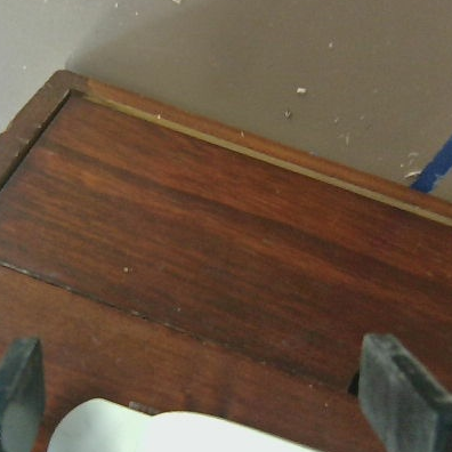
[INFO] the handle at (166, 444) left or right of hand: Left
